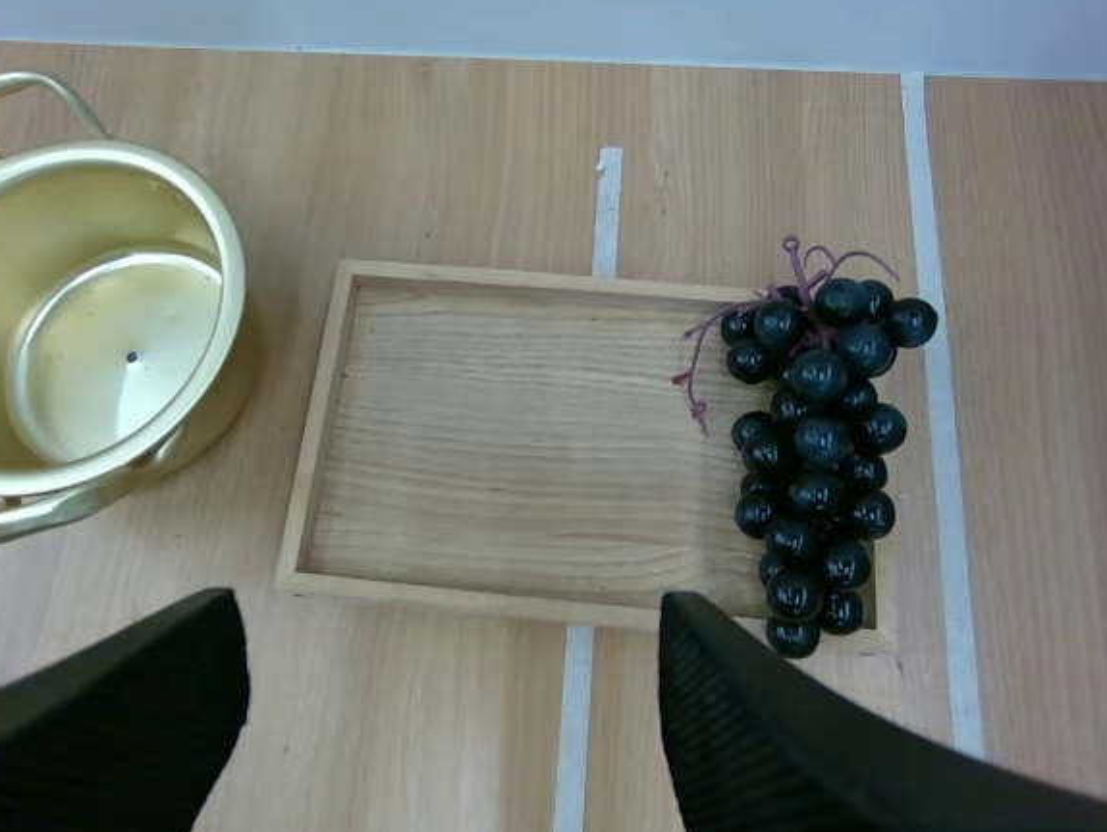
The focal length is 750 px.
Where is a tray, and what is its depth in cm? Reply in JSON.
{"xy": [492, 431], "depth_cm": 35.4}
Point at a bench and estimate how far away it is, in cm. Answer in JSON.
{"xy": [492, 141], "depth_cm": 41.3}
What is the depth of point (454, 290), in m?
0.371
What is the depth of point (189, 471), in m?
0.364
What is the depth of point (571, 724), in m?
0.320
